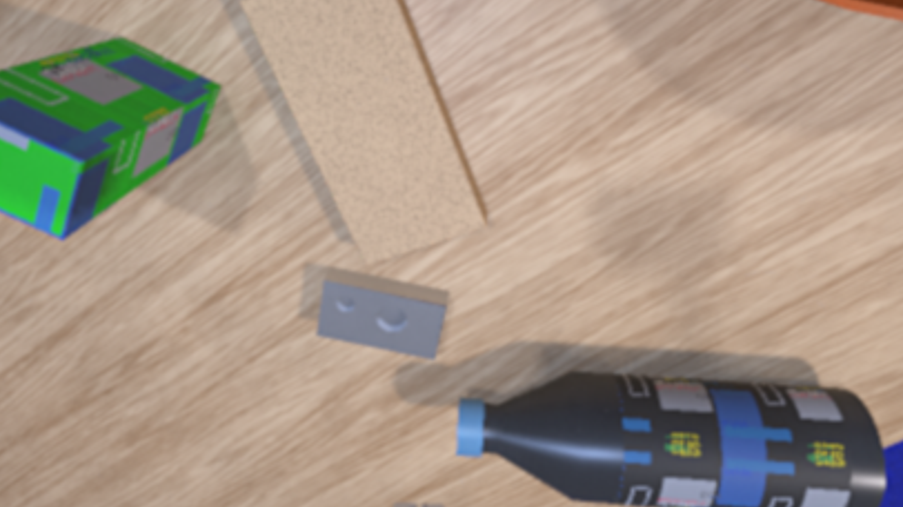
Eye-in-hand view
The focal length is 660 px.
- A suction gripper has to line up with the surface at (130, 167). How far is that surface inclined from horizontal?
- 90 deg
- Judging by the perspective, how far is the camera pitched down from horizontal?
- 63 deg
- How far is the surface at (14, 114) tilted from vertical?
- 1 deg
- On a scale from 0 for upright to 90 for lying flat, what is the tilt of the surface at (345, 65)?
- 90 deg
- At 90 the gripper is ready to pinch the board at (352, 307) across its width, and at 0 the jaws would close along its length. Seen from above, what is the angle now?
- 9 deg
